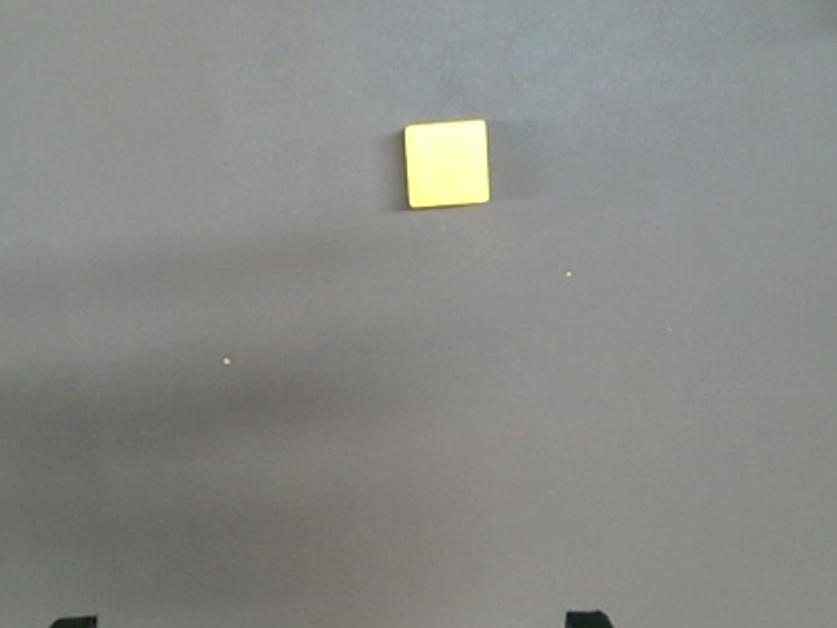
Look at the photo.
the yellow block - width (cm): 5
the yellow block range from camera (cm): 48
